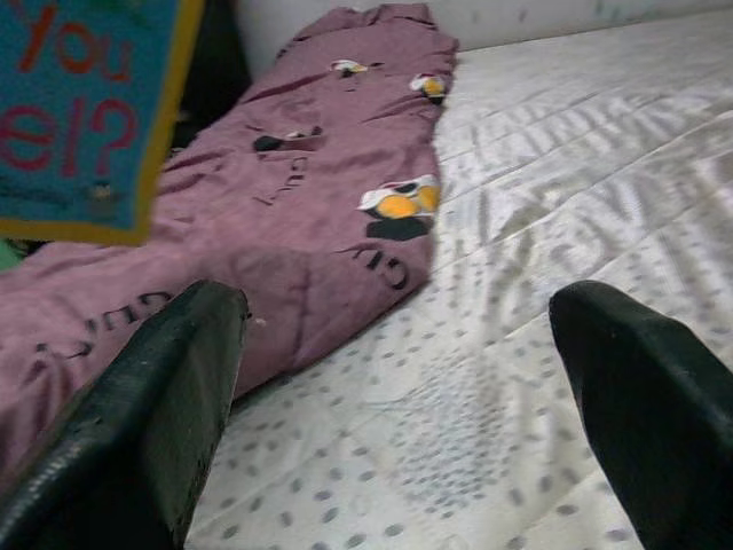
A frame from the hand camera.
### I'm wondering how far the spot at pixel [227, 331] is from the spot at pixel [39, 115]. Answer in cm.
Roughly 18 cm

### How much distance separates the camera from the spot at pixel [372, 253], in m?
Roughly 0.37 m

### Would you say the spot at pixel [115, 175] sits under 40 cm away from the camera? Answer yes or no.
Yes

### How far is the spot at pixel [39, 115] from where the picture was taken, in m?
Roughly 0.20 m

